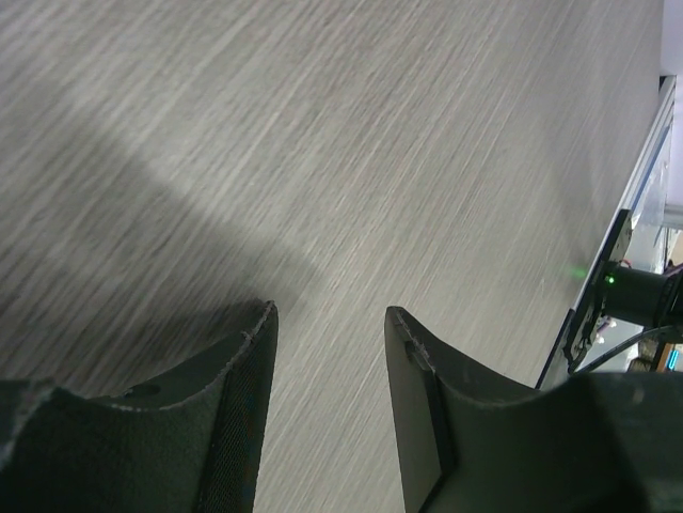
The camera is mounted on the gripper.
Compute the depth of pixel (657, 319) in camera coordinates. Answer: around 0.444 m
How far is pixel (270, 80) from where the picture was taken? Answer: around 0.130 m
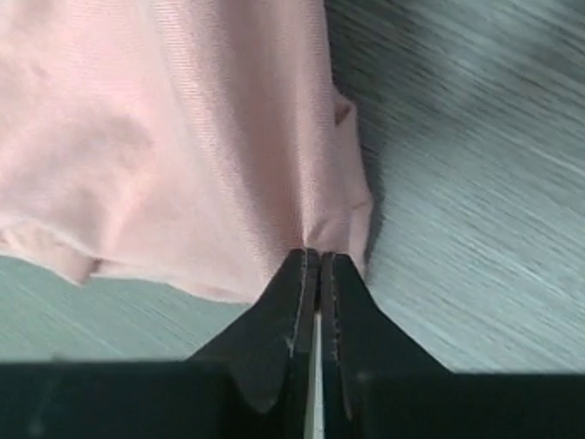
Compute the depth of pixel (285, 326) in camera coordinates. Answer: around 0.097 m
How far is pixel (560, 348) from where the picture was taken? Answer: around 0.202 m
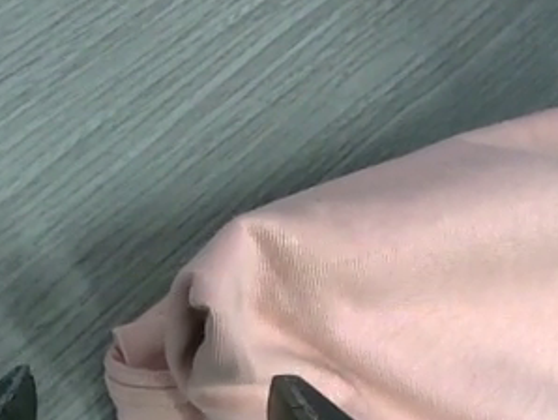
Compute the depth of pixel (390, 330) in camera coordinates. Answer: around 0.199 m
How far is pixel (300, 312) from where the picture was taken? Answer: around 0.186 m
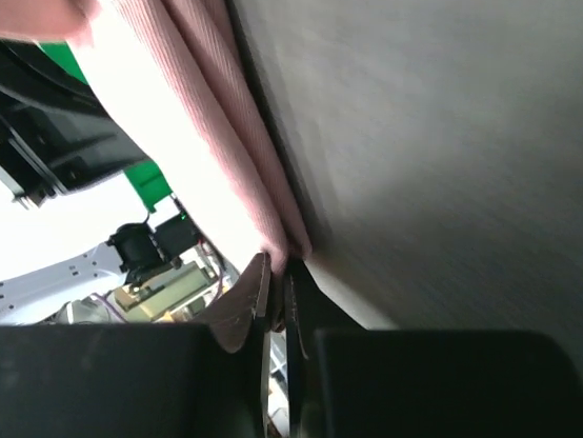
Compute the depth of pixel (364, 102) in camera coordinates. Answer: around 0.065 m
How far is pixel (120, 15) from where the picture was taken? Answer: around 0.098 m
